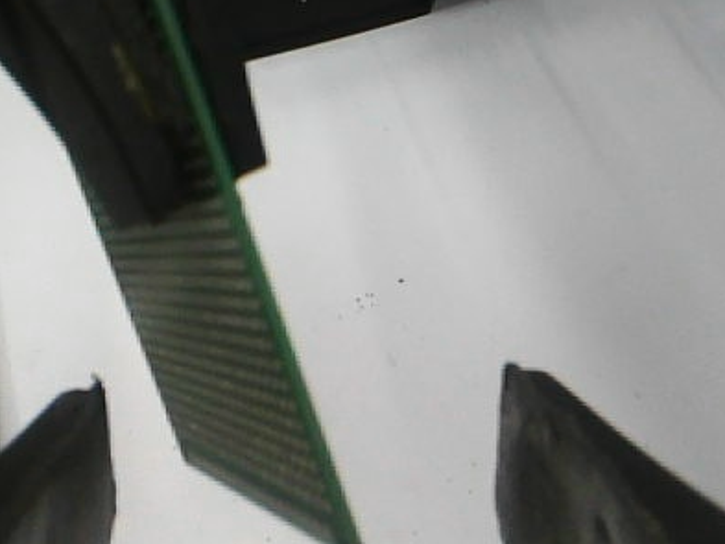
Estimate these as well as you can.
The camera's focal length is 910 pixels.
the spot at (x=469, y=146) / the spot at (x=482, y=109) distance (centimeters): 2
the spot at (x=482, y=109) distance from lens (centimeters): 36
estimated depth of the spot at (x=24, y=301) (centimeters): 31
